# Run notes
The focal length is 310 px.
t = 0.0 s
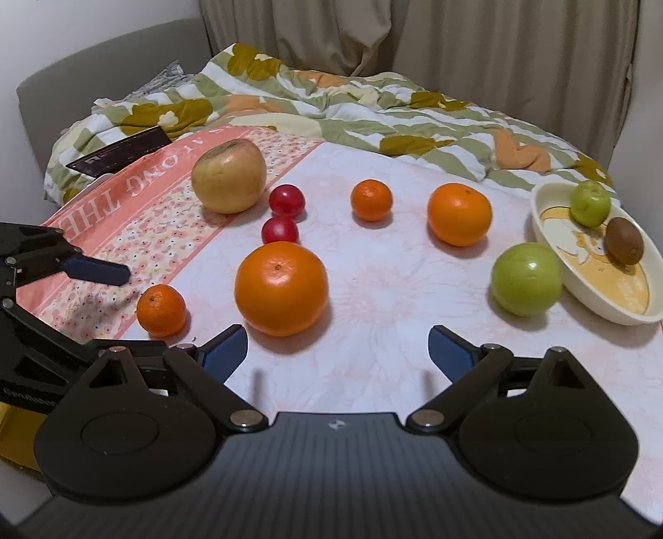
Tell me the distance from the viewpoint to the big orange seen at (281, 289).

The distance from the camera to the big orange seen at (281, 289) is 16.5cm.

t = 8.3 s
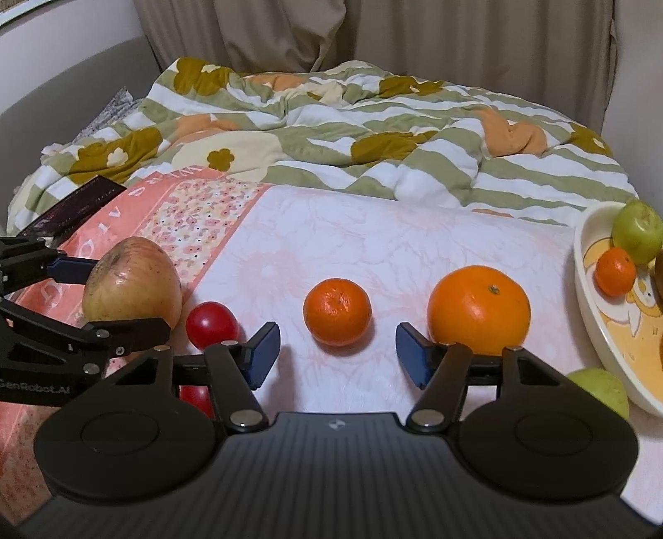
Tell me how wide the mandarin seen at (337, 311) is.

The width across the mandarin seen at (337, 311) works out to 3.6cm.

